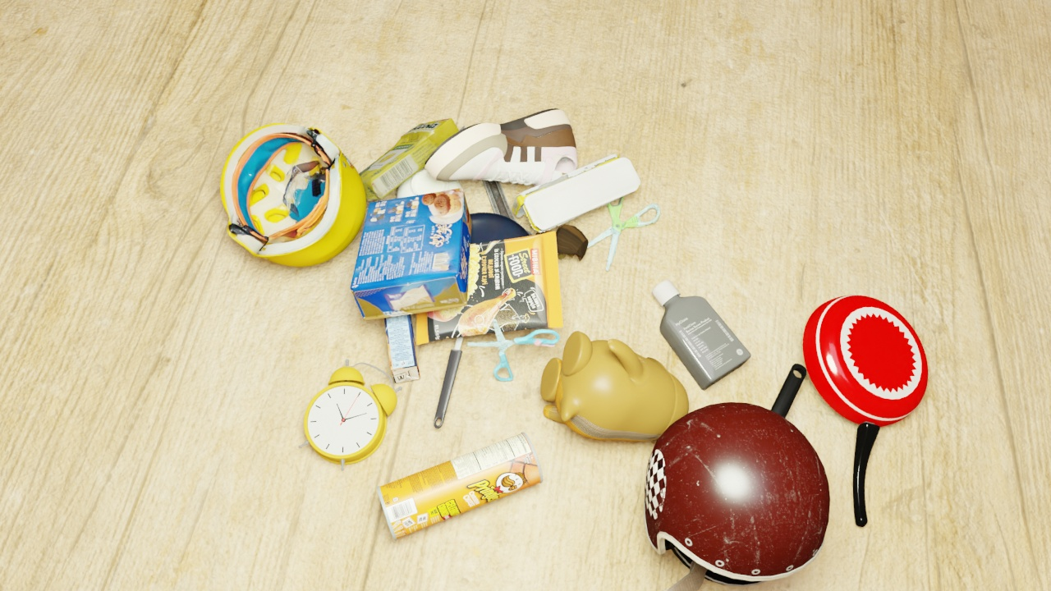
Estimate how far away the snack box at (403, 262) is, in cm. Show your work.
Edges: (410, 196), (409, 314)
True size parallel to the image plane ≈ 17.5 cm
Size in the image = sqrt((410 - 409)^2 + (314 - 196)^2) = 118 px
Focal length ≈ 750 px
Depth = focal length * true size / size in the image = 750 * 17.5 / 118 = 111.2 cm
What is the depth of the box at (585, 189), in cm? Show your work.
Edges: (518, 216), (634, 168)
True size parallel to the image plane ≈ 20.9 cm
Size in the image = sqrt((634 - 518)^2 + (216 - 168)^2) = 126 px
Depth = focal length * true size / size in the image = 750 * 20.9 / 126 = 124.4 cm
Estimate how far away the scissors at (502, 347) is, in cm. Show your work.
Edges: (497, 380), (556, 331)
True size parallel to the image plane ≈ 11.3 cm
Size in the image = sqrt((556 - 497)^2 + (380 - 331)^2) = 77 px
Depth = focal length * true size / size in the image = 750 * 11.3 / 77 = 110.1 cm
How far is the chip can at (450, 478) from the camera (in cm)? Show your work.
Edges: (384, 514), (535, 455)
True size parallel to the image plane ≈ 22.3 cm
Size in the image = sqrt((535 - 384)^2 + (514 - 455)^2) = 162 px
Depth = focal length * true size / size in the image = 750 * 22.3 / 162 = 103.2 cm
